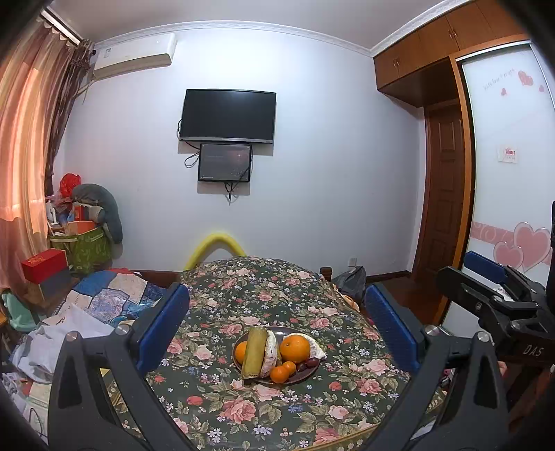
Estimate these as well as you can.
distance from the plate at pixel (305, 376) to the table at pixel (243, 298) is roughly 39 cm
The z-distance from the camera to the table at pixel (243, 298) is 69 cm.
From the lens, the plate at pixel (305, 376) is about 34 cm away.
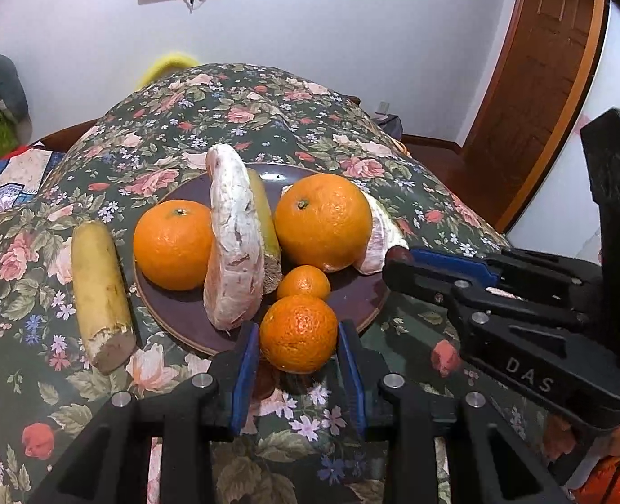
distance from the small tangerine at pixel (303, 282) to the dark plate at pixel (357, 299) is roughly 5 cm
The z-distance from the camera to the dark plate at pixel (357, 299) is 18 cm.
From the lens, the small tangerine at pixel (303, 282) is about 15 cm away.
